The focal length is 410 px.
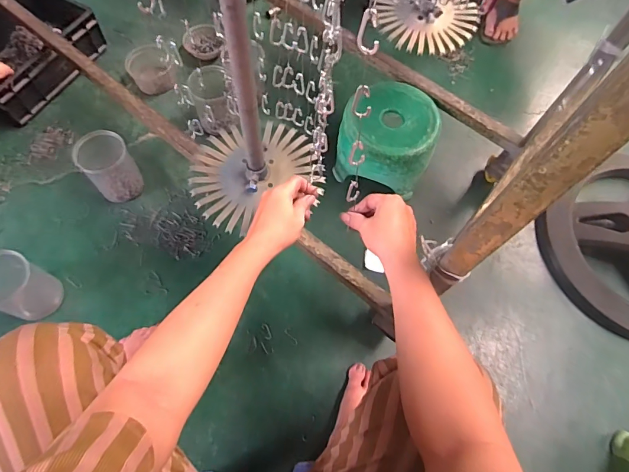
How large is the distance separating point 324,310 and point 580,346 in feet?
1.82

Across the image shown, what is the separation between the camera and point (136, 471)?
0.30 m

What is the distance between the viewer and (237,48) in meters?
0.41

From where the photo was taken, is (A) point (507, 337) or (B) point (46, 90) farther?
(B) point (46, 90)

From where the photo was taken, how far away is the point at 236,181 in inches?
24.96

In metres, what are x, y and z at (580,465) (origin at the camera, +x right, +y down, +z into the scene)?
(0.500, 0.431, 0.764)

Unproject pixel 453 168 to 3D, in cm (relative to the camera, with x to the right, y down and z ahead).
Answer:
(37.2, -18.1, 108.7)

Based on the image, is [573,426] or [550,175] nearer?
[550,175]

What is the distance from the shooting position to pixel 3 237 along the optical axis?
88.1 centimetres

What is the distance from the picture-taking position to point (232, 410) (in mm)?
775

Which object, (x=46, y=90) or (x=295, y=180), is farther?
(x=46, y=90)

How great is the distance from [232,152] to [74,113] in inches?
24.66

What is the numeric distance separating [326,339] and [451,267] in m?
0.44

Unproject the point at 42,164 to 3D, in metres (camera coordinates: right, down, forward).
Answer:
(-0.654, -0.171, 0.976)

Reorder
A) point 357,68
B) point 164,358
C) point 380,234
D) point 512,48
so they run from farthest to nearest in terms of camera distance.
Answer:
point 512,48
point 357,68
point 380,234
point 164,358

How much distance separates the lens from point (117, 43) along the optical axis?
3.968 feet

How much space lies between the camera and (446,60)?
3.843ft

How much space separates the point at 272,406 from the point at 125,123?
0.77 m

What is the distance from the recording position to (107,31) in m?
1.23

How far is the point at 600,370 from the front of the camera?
2.851 feet

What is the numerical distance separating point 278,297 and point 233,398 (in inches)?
8.42

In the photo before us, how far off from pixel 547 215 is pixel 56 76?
127.6cm

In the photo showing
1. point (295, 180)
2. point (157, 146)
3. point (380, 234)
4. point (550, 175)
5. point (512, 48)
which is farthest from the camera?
point (512, 48)
